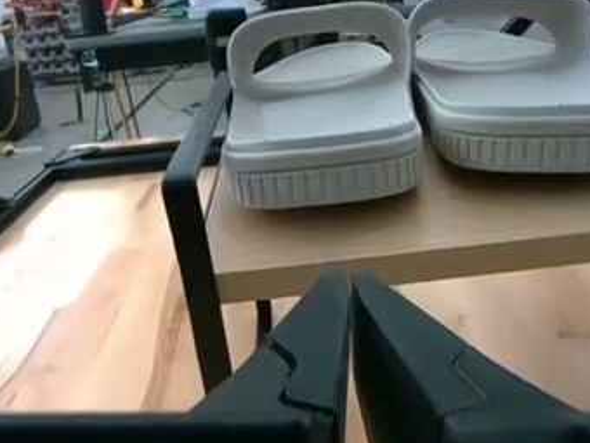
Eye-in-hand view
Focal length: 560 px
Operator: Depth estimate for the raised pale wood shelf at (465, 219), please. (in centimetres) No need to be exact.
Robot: The camera is 21 centimeters from the raised pale wood shelf at (465, 219).
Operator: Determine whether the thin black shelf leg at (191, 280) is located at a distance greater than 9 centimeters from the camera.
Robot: yes
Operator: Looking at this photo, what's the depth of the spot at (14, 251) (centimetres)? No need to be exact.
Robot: I'd estimate 47 centimeters.
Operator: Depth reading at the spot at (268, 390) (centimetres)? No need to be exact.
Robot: About 6 centimeters.
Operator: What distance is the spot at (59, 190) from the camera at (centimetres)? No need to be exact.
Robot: It's 56 centimeters away.
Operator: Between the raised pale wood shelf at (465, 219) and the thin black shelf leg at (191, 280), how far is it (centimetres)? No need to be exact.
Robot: Looks like 10 centimeters.
